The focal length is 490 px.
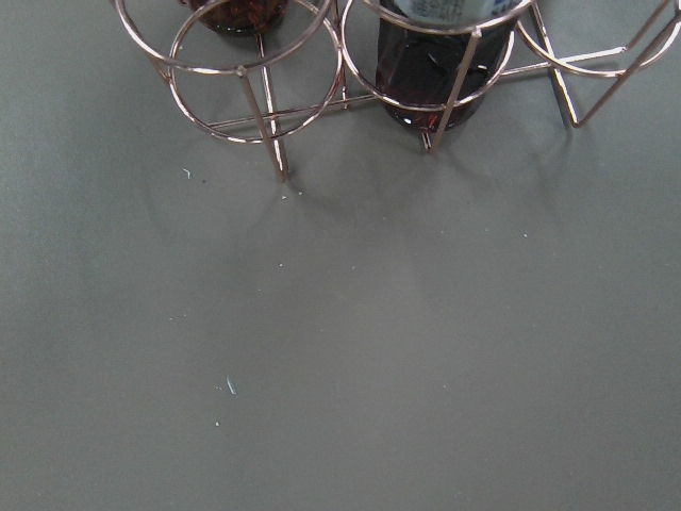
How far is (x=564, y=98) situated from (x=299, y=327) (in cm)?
21.4

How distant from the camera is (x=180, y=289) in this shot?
0.29m

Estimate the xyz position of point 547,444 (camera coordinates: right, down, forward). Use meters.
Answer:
(0.111, 0.100, 0.265)

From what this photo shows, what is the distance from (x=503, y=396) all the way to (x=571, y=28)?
236mm

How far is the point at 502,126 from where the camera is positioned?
303 mm

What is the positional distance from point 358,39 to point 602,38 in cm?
15.6

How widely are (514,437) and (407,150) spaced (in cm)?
17.4

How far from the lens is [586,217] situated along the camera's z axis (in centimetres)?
28.9

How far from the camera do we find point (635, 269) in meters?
0.28

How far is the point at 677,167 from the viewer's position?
0.29 metres

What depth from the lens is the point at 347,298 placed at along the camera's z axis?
28.4 cm

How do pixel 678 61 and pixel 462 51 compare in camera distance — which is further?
pixel 678 61

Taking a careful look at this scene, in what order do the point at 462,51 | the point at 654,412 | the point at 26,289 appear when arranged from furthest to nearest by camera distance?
the point at 26,289
the point at 654,412
the point at 462,51

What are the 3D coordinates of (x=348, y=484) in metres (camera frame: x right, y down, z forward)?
(0.004, 0.121, 0.263)

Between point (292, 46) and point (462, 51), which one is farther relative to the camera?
point (462, 51)

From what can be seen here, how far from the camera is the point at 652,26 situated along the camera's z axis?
1.032 feet

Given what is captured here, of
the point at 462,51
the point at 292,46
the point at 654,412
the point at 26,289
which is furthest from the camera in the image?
the point at 26,289

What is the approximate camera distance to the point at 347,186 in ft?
0.98

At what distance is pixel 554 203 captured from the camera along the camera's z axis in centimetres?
29.2

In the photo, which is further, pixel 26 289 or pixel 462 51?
pixel 26 289

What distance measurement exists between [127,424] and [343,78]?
0.24 meters

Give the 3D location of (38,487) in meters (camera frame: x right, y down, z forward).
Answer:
(-0.165, 0.125, 0.268)

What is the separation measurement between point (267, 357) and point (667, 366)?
0.22 m
